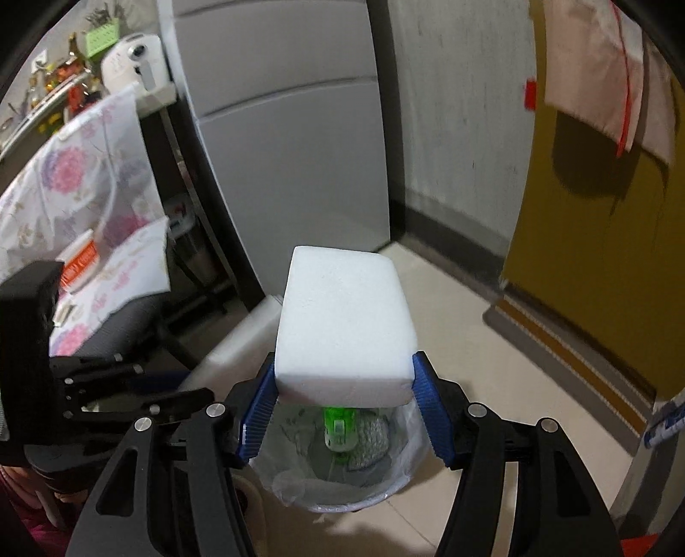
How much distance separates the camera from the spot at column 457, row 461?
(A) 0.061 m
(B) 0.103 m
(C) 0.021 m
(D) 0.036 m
A
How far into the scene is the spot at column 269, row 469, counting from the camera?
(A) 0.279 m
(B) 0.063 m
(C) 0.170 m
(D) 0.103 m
A
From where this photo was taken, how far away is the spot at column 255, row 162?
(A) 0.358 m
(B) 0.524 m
B
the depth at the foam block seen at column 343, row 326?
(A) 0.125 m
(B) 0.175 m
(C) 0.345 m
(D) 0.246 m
A
